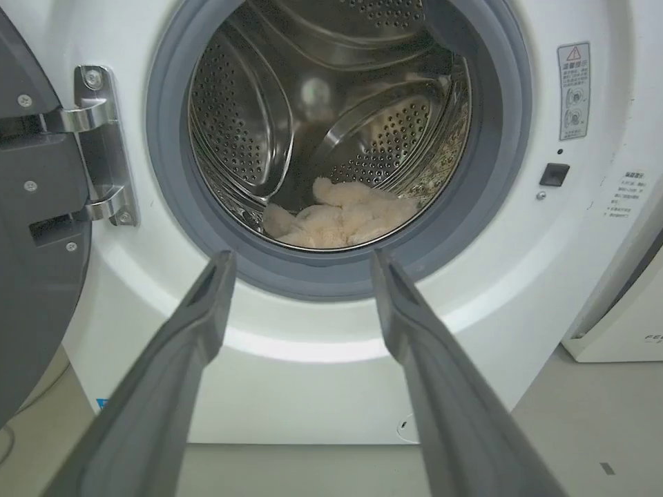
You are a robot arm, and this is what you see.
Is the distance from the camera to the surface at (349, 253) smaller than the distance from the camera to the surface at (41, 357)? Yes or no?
No.

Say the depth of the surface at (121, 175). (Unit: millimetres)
294 mm.

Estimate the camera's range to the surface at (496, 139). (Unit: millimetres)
319 mm.

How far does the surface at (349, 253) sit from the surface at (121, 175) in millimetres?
277 mm.

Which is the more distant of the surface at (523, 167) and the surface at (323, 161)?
The surface at (323, 161).

